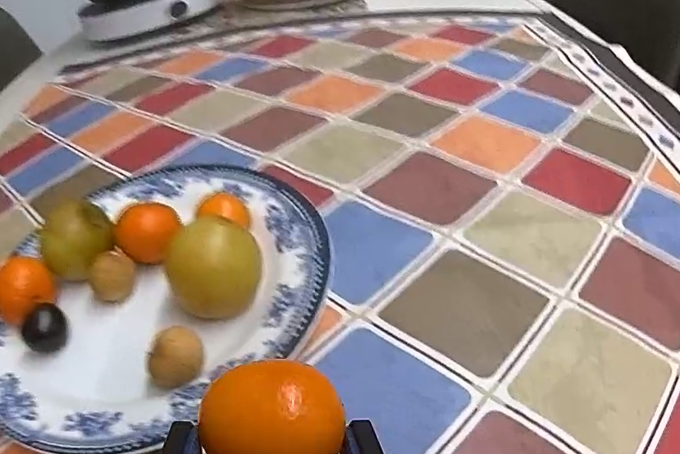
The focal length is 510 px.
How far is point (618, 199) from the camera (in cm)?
27.2
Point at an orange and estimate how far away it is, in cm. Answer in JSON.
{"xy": [273, 417], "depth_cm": 11.1}
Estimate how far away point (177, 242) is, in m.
0.240
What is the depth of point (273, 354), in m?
0.221
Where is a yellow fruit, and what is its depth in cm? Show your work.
Location: (178, 350)
Opposite edges: (175, 326), (175, 387)
Apparent span = 387 − 326 = 61 px
Physical span ≈ 2.7 cm
Depth = focal length × physical span ÷ apparent span = 510 × 2.7 ÷ 61 = 22.6 cm
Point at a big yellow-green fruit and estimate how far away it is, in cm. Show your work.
Location: (214, 258)
Opposite edges: (195, 315), (229, 222)
Apparent span = √((229 − 195)² + (315 − 222)²) = 99 px
Physical span ≈ 4.7 cm
Depth = focal length × physical span ÷ apparent span = 510 × 4.7 ÷ 99 = 24.2 cm
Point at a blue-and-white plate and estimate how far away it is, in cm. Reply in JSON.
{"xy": [87, 399], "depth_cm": 23.2}
